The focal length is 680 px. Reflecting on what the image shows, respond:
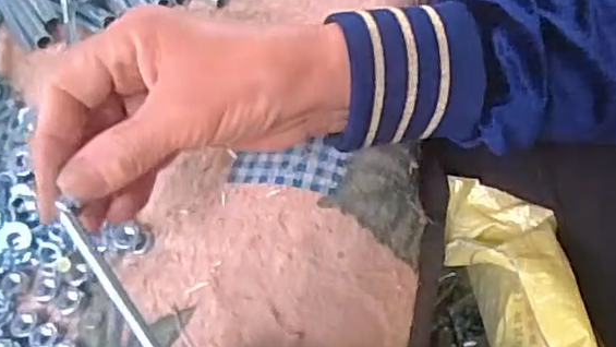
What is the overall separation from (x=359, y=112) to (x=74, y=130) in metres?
0.12

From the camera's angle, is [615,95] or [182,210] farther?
[182,210]

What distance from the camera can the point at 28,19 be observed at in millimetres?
481

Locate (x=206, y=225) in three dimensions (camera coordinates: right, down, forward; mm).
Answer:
(-54, 28, 371)

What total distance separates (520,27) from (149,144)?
168 millimetres

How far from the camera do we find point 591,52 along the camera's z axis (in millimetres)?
307

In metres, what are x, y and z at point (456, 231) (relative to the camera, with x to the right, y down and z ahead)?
(0.101, 0.040, 0.455)

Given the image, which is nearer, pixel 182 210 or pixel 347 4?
pixel 182 210

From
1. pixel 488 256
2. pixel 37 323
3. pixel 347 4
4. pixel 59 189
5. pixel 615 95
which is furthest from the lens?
pixel 347 4

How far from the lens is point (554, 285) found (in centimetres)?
35.1

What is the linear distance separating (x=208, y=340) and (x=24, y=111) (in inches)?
8.13

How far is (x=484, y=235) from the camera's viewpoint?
0.45m

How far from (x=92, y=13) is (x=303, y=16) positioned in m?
0.15

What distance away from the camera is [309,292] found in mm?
343

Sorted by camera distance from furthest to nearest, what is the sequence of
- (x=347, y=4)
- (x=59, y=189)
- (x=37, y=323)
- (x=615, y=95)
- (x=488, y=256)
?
(x=347, y=4) > (x=488, y=256) > (x=37, y=323) > (x=615, y=95) > (x=59, y=189)

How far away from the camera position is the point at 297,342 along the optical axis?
328 mm

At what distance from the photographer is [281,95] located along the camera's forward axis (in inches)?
11.21

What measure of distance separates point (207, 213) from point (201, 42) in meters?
0.11

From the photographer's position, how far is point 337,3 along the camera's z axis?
45.5 centimetres

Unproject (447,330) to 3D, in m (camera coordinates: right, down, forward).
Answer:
(0.114, 0.128, 0.545)

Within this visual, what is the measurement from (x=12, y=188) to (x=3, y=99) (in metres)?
0.08

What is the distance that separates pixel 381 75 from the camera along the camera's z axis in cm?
30.5

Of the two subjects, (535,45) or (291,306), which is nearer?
(535,45)
